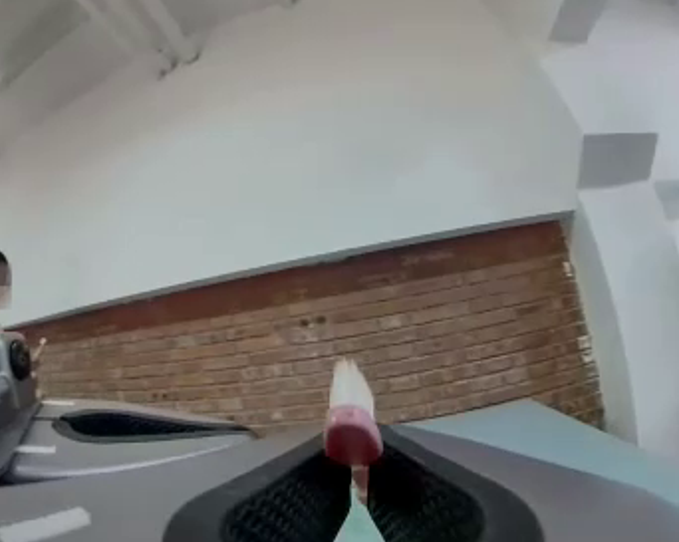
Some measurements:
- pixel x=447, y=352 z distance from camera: 1050 millimeters
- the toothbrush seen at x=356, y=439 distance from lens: 89 millimeters
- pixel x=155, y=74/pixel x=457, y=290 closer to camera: pixel x=457, y=290
